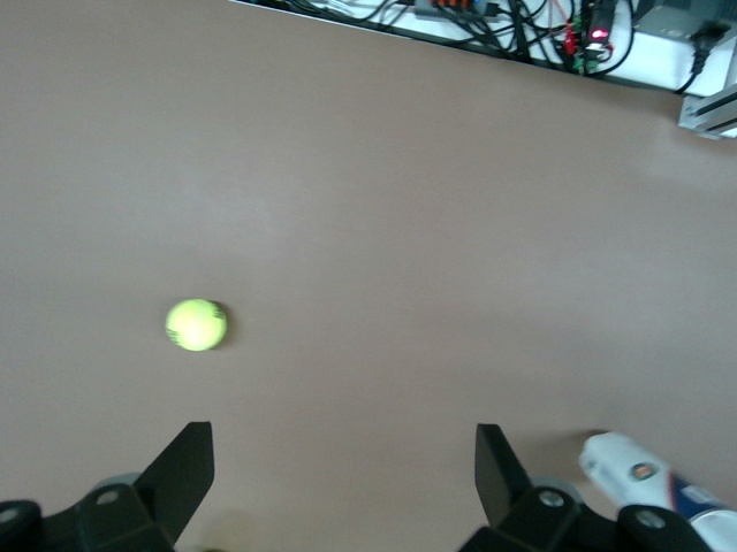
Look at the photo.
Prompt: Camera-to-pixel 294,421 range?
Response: 62.9 cm

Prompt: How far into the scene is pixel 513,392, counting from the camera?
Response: 62.6 cm

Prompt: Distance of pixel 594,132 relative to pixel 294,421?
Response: 57.9 cm

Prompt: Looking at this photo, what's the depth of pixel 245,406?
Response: 62.8 cm

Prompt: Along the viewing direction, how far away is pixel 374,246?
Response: 61.7 cm

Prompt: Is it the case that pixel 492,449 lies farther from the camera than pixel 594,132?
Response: no

